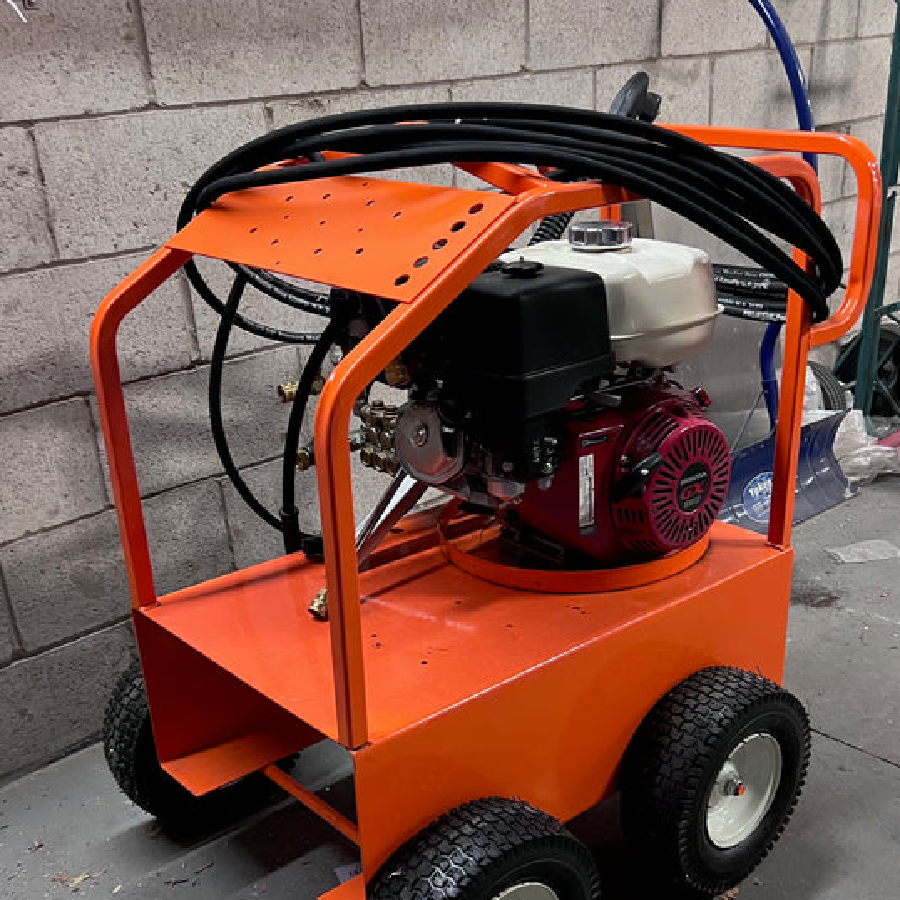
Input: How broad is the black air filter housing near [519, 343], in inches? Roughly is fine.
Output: Looks like 8 in.
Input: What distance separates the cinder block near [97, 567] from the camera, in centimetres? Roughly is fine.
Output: The depth is 222 cm.
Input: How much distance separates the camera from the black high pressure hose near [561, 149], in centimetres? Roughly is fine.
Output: About 151 cm.
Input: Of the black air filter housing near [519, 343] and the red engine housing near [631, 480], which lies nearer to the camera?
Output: Should be the black air filter housing.
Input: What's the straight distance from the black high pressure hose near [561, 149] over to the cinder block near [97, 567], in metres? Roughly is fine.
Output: They're about 1.05 m apart.
